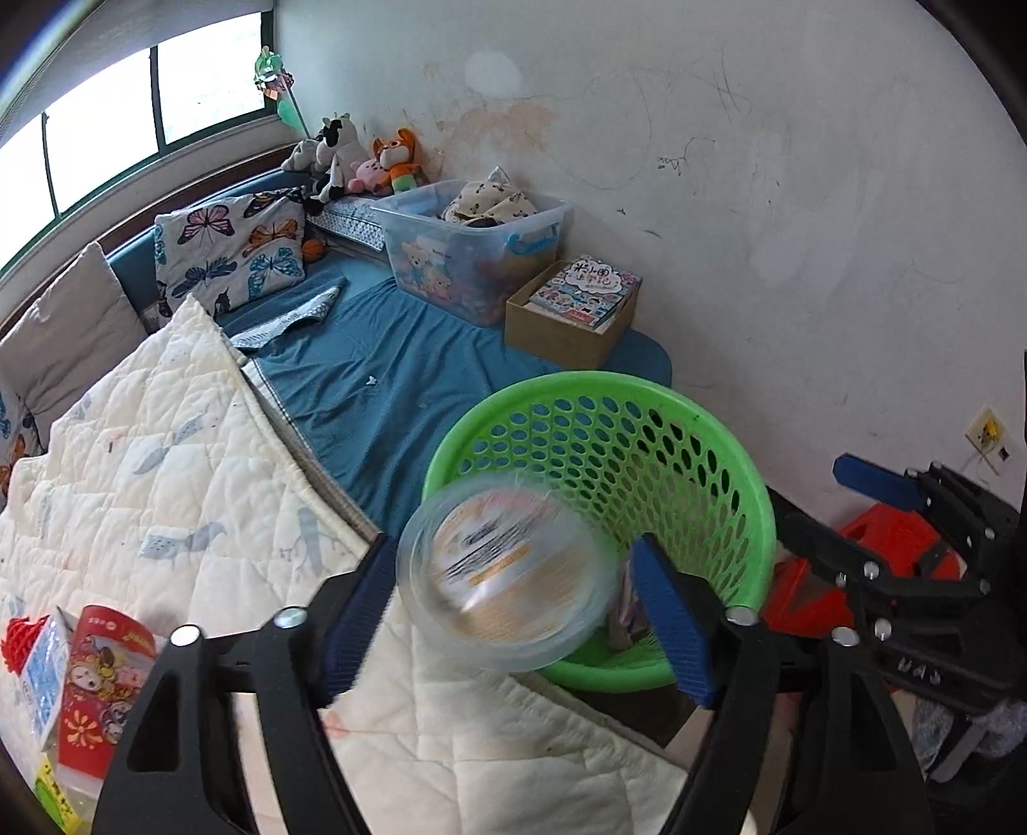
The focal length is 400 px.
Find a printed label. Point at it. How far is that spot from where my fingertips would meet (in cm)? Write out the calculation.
Where the fingertips would meet: at (511, 540), depth ≈ 13.1 cm
Printed label: at (507, 578), depth ≈ 11.9 cm
Forward = object depth − fingertip depth = 11.9 − 13.1 = -1.2 cm
Right of the fingertips ≈ -0.1 cm
Down from the fingertips ≈ 0.9 cm
Distance = √(forward² + right² + down²) = √((-1.2)² + (-0.1)² + 0.9²) = 1.5 cm
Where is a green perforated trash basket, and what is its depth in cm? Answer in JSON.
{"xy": [700, 449], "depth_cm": 34.1}
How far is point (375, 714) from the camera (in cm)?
14.6
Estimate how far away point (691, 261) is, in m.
0.707
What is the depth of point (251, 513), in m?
0.212
